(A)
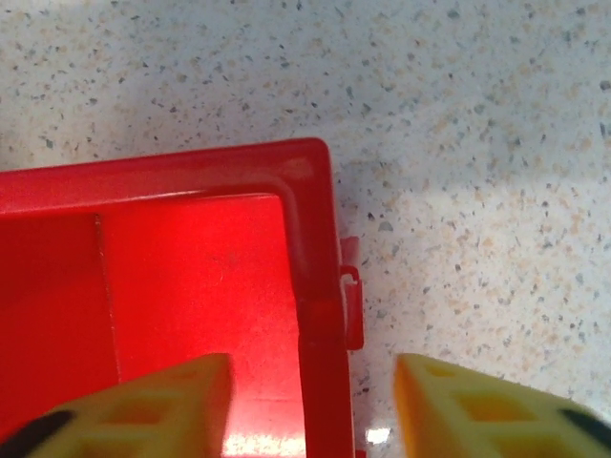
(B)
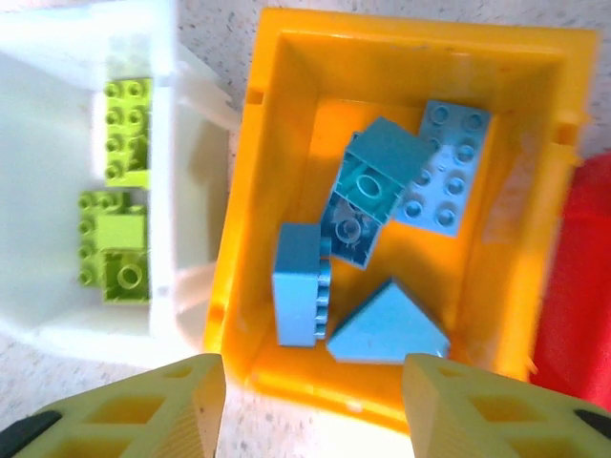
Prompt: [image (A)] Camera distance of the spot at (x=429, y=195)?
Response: It's 14 cm away.

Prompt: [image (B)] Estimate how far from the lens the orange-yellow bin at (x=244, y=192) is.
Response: I'd estimate 15 cm.

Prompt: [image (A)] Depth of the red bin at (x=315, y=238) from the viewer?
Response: Estimated at 7 cm.

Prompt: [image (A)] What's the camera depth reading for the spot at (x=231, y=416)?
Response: Around 16 cm.

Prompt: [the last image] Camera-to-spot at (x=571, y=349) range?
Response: It's about 14 cm away.

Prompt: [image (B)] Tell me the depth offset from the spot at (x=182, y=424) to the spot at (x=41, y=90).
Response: Around 15 cm deeper.

